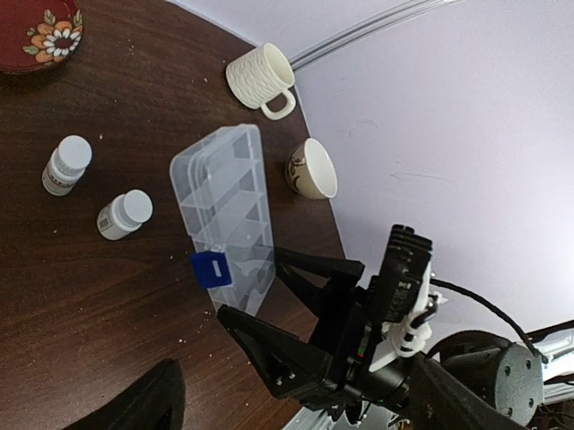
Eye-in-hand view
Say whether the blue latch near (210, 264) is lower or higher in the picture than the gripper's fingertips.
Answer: Higher.
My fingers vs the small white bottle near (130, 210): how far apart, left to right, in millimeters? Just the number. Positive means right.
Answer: -135
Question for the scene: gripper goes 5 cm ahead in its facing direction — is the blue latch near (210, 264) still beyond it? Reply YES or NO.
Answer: YES.
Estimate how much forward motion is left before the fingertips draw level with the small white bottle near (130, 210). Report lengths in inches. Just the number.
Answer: 5.5
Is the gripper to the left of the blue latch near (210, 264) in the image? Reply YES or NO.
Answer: NO.
